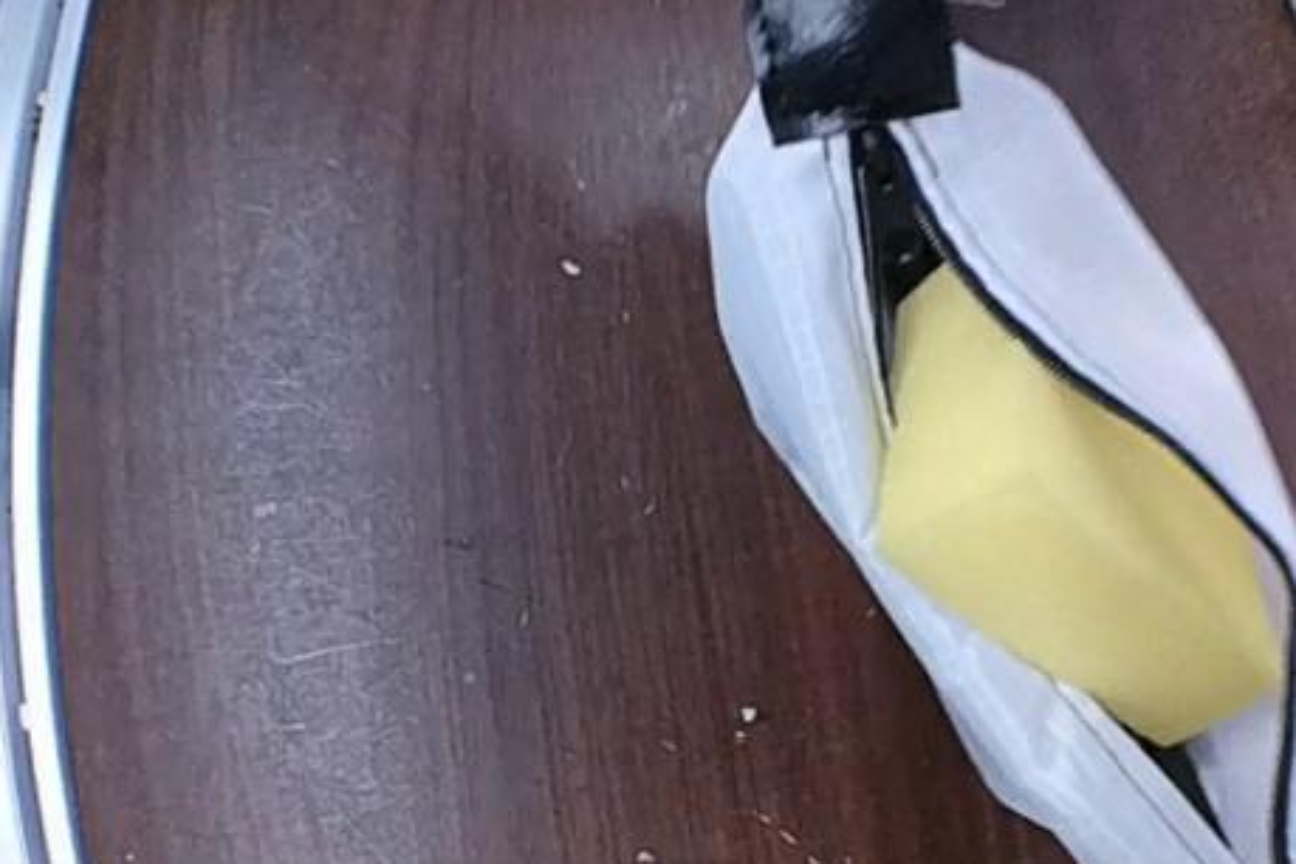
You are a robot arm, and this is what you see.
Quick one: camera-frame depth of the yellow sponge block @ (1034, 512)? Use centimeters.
I'd say 14cm.
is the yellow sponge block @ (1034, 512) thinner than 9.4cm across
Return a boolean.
true
